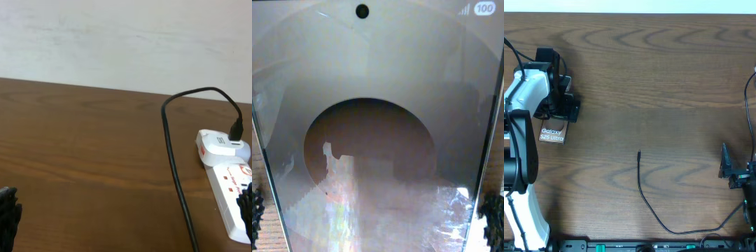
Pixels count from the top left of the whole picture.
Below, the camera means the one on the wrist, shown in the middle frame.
<question>Work out how the tool tip must move in its own frame to touch the phone at (370,105).</question>
<answer>0.2 centimeters to the left / 4.5 centimeters up / 0.0 centimeters back</answer>
